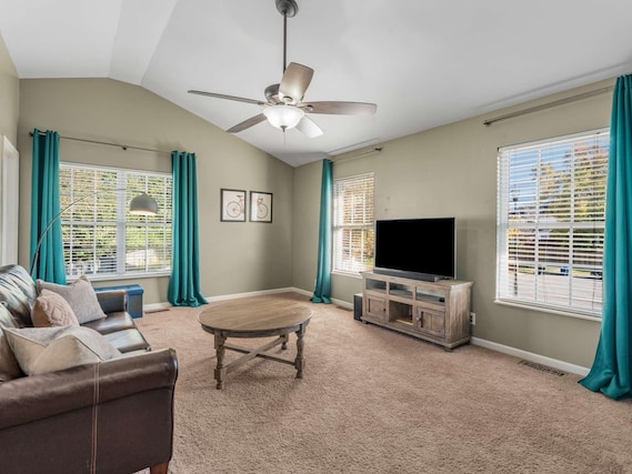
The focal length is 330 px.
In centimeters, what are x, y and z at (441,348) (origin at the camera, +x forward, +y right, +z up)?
(354, 132, -117)

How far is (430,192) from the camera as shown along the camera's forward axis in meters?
4.16

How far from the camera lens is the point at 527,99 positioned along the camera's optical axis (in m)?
3.28

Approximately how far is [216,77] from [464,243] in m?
3.54

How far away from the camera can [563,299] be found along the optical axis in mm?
3117

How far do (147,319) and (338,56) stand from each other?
3.99 metres

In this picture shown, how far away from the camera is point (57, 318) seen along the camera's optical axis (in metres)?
2.03

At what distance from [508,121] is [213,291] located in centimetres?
475

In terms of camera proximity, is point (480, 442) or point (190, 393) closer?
point (480, 442)

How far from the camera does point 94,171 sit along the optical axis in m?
4.61

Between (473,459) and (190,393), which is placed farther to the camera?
(190,393)

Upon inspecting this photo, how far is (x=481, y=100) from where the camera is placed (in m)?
3.44

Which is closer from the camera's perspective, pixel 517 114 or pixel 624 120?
pixel 624 120

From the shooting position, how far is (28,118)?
4095 millimetres

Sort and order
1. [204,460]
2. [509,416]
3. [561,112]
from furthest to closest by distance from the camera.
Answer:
[561,112]
[509,416]
[204,460]

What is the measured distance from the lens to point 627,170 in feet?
8.52

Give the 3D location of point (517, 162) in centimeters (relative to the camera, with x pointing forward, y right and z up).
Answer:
(342, 204, 75)

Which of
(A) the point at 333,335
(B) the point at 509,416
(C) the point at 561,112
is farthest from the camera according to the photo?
(A) the point at 333,335

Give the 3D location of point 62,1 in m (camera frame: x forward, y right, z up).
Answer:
(2.81, -2.17, 2.02)

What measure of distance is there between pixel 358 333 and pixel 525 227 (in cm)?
212

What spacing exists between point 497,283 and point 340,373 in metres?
1.94

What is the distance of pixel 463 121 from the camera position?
3834mm

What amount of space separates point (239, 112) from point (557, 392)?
15.7ft
